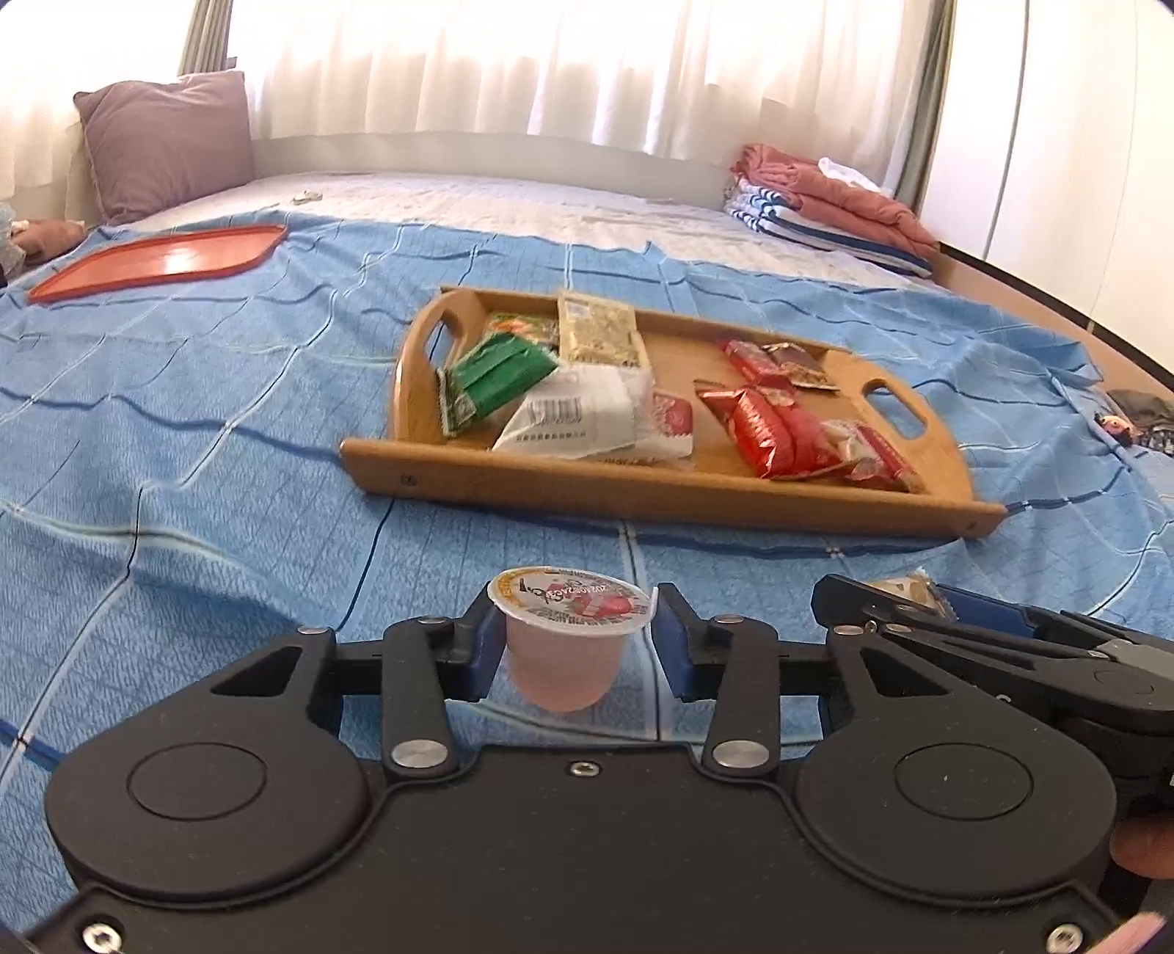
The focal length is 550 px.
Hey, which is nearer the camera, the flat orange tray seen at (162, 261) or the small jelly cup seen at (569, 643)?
The small jelly cup is the nearer one.

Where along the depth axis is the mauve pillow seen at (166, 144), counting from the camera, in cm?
Close to 87.9 centimeters.

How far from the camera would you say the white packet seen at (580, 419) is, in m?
0.253 meters, roughly.

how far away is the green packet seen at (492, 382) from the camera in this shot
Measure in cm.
Somewhere near 27.5 centimeters.

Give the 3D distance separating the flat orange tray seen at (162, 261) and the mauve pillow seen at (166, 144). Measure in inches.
The distance is about 31.8 inches.

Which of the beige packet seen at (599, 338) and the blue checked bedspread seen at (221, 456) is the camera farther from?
The beige packet is deeper.

